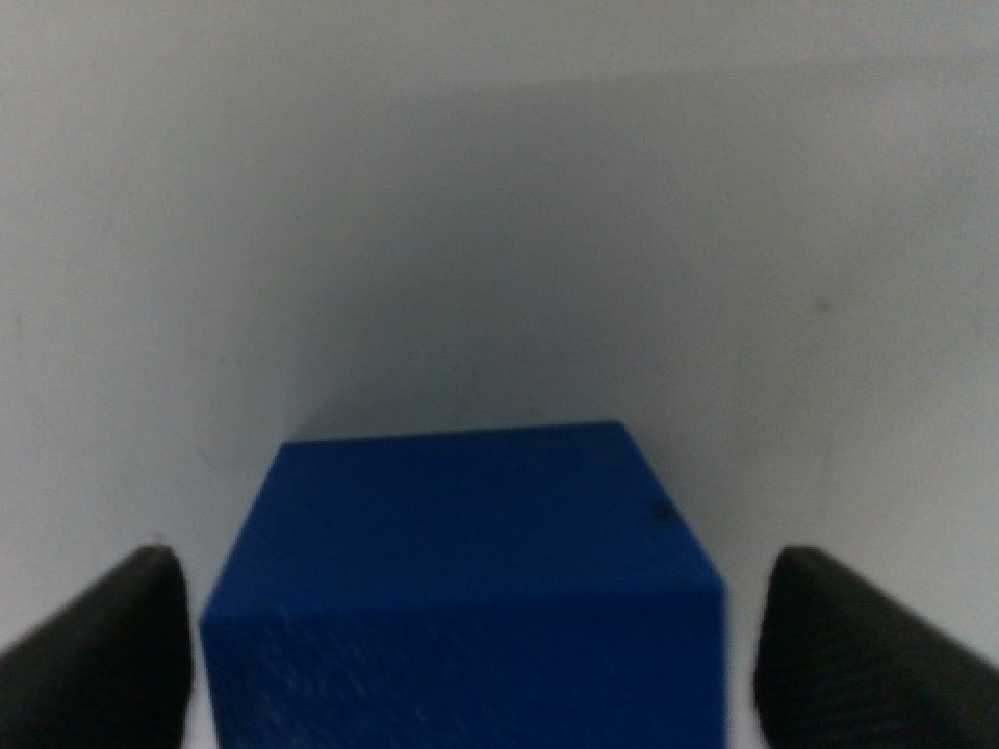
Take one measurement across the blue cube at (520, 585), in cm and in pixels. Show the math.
Physical span: about 5.6 cm
Edges: (217, 585), (723, 585)
Span in pixels = 723 - 217 = 506 px
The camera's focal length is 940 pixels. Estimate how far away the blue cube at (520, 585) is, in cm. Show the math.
Distance = focal length * physical span / span in pixels = 940 * 5.6 / 506 = 10.4 cm
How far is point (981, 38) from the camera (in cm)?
13.3
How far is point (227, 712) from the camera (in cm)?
10.2
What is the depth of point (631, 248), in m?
0.141
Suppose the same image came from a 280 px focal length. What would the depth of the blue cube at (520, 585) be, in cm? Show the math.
Distance = focal length * physical span / span in pixels = 280 * 5.6 / 506 = 3.1 cm
